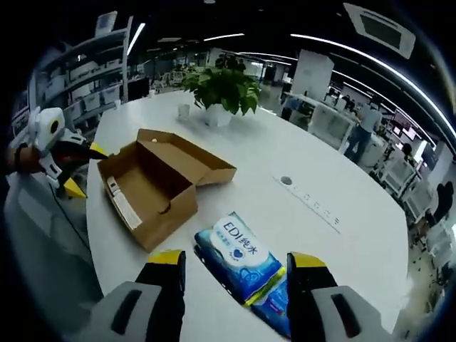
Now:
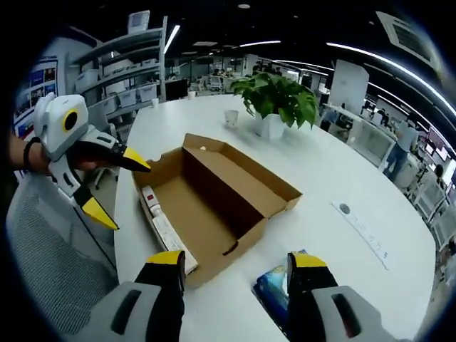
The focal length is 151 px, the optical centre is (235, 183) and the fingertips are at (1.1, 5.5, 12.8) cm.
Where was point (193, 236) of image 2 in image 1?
[141, 205]
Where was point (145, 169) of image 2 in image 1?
[105, 157]
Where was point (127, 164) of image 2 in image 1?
[93, 155]
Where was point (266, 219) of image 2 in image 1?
[193, 186]
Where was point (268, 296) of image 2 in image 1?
[205, 252]
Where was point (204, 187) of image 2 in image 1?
[153, 171]
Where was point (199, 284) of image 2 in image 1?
[150, 246]
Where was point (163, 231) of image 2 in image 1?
[121, 204]
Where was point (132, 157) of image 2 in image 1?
[96, 149]
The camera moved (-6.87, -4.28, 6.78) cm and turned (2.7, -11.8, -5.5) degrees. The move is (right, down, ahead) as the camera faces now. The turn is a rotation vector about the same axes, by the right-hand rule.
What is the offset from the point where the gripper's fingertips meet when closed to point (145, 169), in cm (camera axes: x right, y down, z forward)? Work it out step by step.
In image 1: (105, 157)
Lens distortion: too large to triangulate
Depth by eye: about 18.9 cm
Right of the camera: about -13.0 cm
Down from the camera: about -2.0 cm
Offset = (right, down, depth) - fingertips = (-13.0, -2.0, 18.9) - (1.1, 5.5, 12.8) = (-14.1, -7.5, 6.1) cm
Between the fingers? no
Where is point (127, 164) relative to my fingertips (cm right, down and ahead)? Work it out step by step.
In image 1: (93, 155)
Lens distortion: too large to triangulate
Depth by eye: about 17.3 cm
Right of the camera: about -15.3 cm
Down from the camera: about -2.6 cm
Offset = (right, down, depth) - fingertips = (-15.3, -2.6, 17.3) - (1.1, 5.5, 12.8) = (-16.4, -8.1, 4.5) cm
Between the fingers? no
